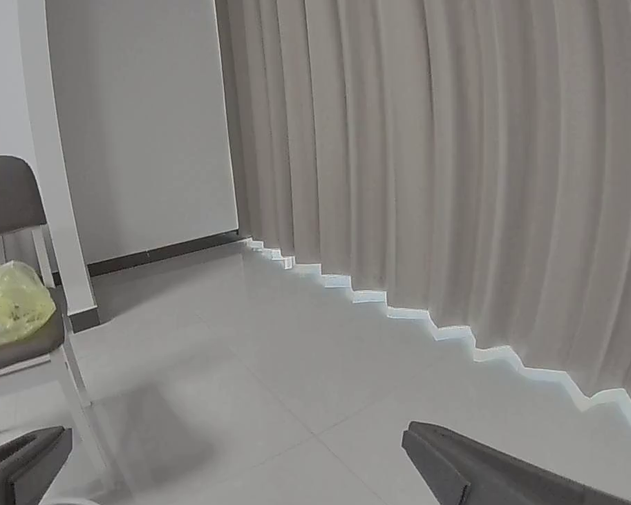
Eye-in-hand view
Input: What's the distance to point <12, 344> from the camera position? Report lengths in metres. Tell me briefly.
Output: Looks like 0.49 metres.
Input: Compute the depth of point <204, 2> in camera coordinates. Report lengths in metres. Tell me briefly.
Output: Point <204, 2> sits about 2.04 metres away.
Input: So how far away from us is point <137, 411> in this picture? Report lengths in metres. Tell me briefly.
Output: 0.93 metres from the camera.
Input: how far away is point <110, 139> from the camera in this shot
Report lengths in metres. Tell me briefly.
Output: Roughly 1.86 metres from the viewpoint.
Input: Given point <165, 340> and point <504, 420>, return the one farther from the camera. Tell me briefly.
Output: The more distant is point <165, 340>.
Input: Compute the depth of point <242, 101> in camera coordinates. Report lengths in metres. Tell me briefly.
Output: That's 2.11 metres.
